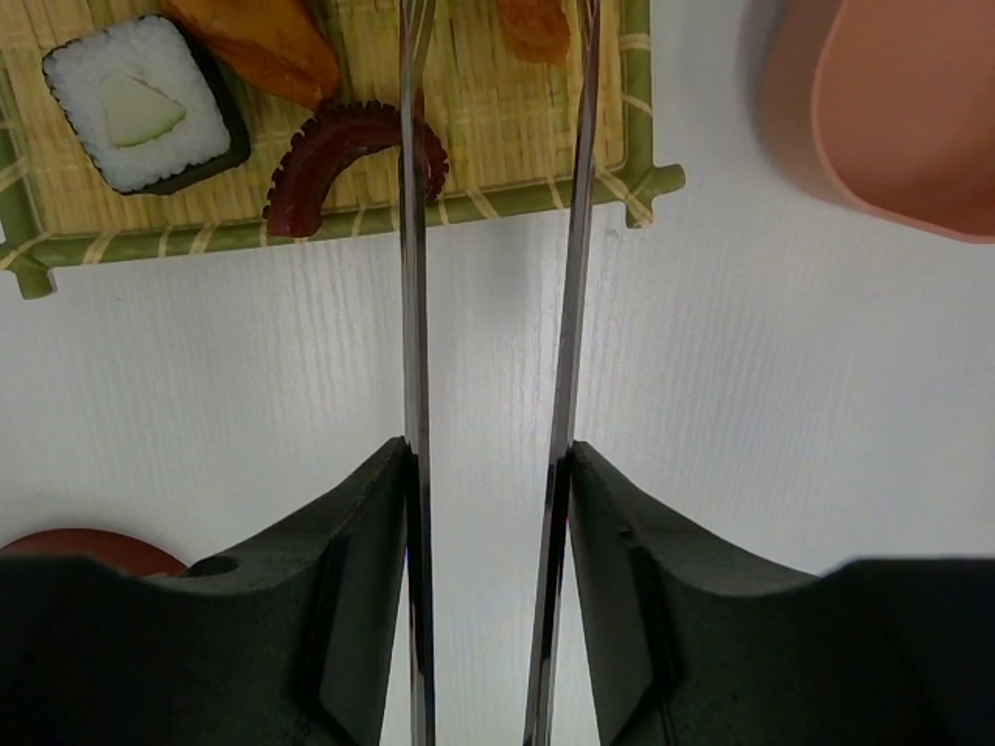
Along the direction of approach, how far does the food at pixel (271, 42) lie ahead of the tips?
10.3 centimetres forward.
Is the food at pixel (271, 42) positioned to the left or right of the gripper in this frame?
That's left.
you're the gripper. is the sushi roll at pixel (143, 97) less than 32 centimetres from your fingertips? (Y/N)
Y.
